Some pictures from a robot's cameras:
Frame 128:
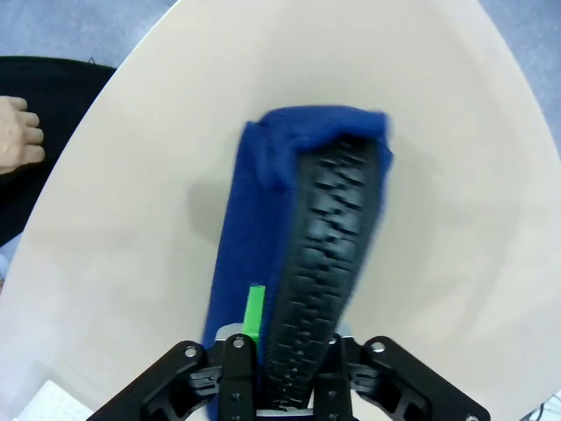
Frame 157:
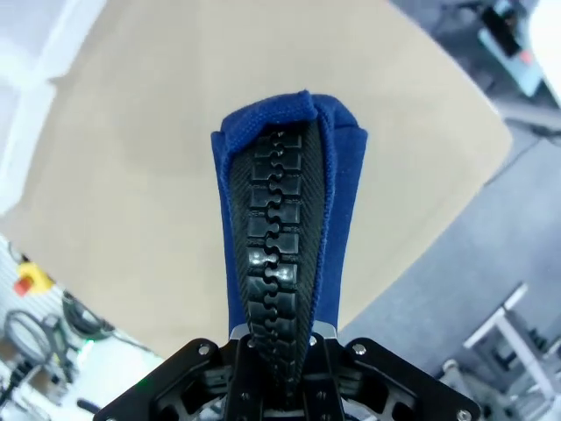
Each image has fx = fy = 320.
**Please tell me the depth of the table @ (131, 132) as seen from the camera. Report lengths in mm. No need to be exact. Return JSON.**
{"answer_mm": 336}

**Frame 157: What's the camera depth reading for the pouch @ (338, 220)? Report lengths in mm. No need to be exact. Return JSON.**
{"answer_mm": 131}

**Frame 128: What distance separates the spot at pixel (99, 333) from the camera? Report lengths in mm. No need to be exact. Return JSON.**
{"answer_mm": 221}

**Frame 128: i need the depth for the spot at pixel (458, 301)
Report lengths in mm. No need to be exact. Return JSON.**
{"answer_mm": 206}

